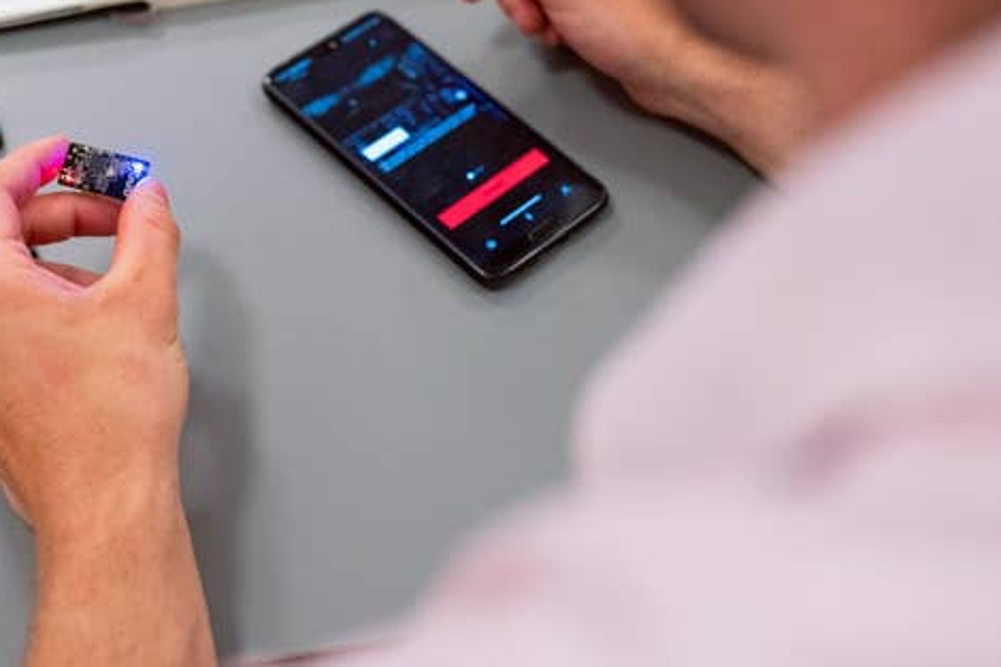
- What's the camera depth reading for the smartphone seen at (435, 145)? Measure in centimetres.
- 95.7 cm.
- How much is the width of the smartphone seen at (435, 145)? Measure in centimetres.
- 6.4 cm.
